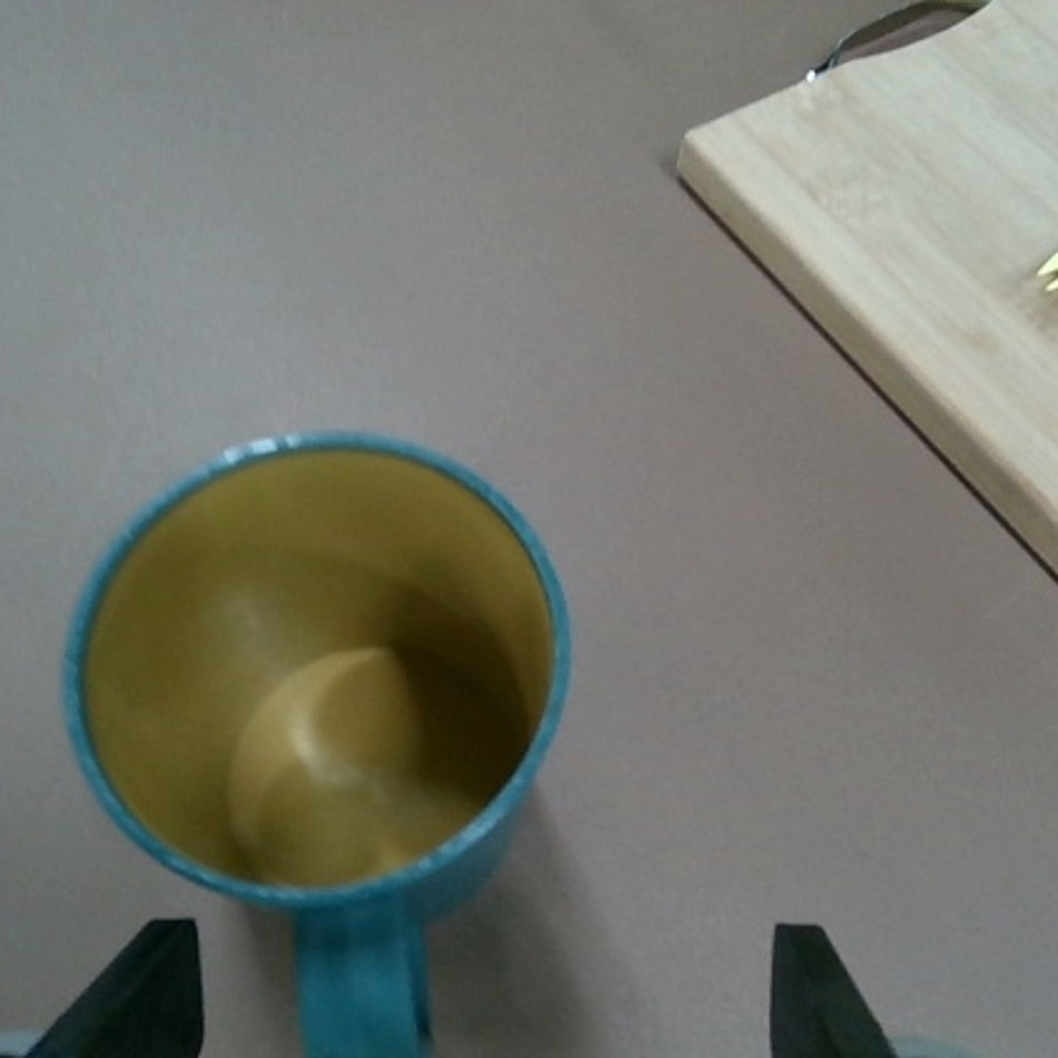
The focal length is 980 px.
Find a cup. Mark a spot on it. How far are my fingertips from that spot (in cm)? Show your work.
Where the fingertips would meet: pixel (485, 980), depth ≈ 16.4 cm
Cup: pixel (319, 650), depth ≈ 24.1 cm
Forward = object depth - fingertip depth = 24.1 - 16.4 = 7.7 cm
Right of the fingertips ≈ -4.6 cm
Down from the fingertips ≈ -5.3 cm
Total distance = √(forward² + right² + down²) = √(7.7² + (-4.6)² + (-5.3)²) = 10.4 cm
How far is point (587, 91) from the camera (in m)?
0.364
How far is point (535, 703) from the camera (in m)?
0.199
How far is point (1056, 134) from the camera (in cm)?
34.8
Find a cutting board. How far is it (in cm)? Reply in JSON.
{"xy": [903, 186], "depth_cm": 33.2}
